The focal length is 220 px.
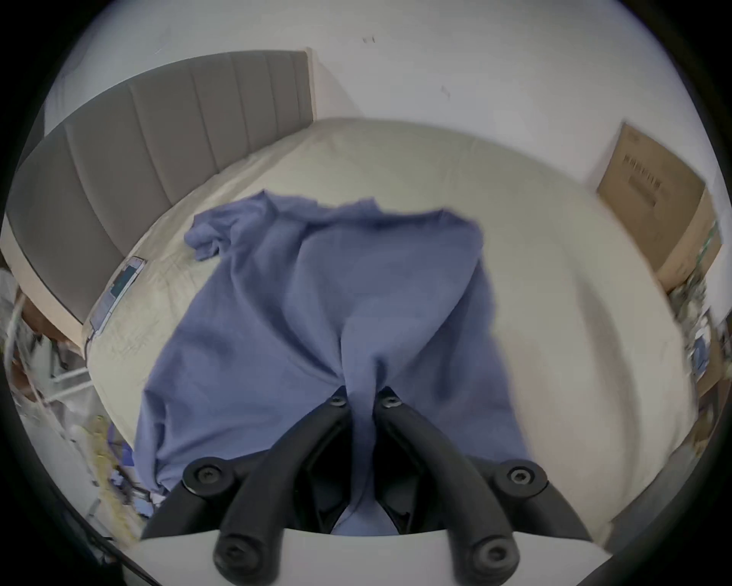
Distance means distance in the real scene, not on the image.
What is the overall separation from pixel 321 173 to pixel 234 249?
24.1 centimetres

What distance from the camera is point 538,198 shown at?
38.3cm

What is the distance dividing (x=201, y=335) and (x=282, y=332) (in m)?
0.08

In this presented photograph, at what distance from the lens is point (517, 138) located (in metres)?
0.64

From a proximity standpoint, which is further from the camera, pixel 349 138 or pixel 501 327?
pixel 349 138

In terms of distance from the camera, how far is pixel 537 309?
0.661 ft

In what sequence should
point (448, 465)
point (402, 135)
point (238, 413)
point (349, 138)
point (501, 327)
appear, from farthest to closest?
point (402, 135) > point (349, 138) > point (501, 327) > point (238, 413) > point (448, 465)

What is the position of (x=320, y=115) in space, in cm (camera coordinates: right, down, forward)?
(-22.2, -86.2, 79.4)

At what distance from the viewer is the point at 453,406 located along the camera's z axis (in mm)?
128

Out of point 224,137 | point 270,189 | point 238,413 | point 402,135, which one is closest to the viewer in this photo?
point 238,413

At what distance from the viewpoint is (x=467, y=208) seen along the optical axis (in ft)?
1.00

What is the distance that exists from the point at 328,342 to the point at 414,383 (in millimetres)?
65

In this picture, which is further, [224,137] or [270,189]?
[224,137]

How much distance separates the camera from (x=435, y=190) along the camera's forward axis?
0.33 meters

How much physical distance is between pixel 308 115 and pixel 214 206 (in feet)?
2.45

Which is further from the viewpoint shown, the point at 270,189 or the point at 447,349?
the point at 270,189

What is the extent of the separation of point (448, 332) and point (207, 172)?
621 millimetres

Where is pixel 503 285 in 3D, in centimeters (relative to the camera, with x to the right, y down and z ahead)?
(15.8, -0.9, 21.8)

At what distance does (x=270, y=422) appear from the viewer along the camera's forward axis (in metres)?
0.12

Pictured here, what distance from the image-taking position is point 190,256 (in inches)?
9.15

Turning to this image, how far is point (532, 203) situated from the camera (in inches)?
14.08

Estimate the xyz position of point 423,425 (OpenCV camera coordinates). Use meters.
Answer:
(0.022, 0.050, 0.071)

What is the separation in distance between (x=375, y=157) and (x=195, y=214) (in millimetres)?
384
